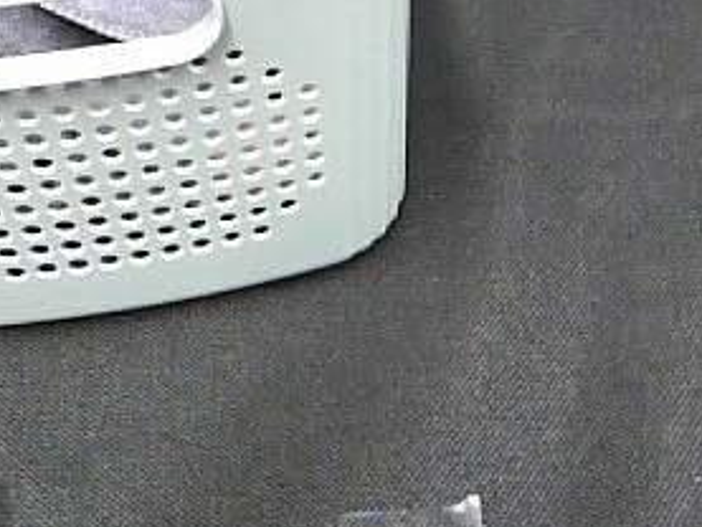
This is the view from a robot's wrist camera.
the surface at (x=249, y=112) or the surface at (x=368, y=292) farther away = The surface at (x=368, y=292).
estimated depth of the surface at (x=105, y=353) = 43.4 cm.
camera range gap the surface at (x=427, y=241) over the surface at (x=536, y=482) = 6.2 cm.
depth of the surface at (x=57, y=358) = 43.4 cm.
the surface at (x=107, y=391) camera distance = 42.5 cm.
